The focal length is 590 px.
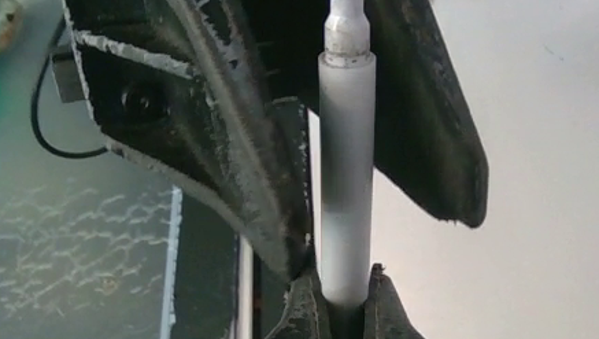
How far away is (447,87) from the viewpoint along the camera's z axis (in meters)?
0.10

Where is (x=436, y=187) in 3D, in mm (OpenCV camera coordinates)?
(24, 3, 100)

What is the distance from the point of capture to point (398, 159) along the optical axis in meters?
0.11

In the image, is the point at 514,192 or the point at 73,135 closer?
the point at 514,192

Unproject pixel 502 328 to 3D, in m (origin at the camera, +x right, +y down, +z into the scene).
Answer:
(0.118, 0.092, 0.327)

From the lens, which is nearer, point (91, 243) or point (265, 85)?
point (265, 85)

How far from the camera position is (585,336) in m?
0.30

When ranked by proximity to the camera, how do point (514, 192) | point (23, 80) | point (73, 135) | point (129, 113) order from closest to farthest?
point (129, 113) → point (514, 192) → point (73, 135) → point (23, 80)

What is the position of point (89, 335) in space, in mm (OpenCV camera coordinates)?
(-168, 134, 484)

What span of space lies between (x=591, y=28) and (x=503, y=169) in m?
0.12

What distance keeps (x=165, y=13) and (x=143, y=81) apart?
19mm

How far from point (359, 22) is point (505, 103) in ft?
1.11

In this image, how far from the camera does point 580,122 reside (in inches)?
14.46

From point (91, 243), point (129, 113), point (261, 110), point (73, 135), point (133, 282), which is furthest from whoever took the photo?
point (73, 135)

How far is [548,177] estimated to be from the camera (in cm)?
36.0

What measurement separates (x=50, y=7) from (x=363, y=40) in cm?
82.8

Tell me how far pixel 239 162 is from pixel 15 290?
542mm

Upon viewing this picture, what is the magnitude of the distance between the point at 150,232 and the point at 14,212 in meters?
0.20

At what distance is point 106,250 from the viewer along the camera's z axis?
0.53 meters

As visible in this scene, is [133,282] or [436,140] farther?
[133,282]

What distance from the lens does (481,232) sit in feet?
1.19

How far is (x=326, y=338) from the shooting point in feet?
0.33

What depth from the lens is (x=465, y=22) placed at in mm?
460
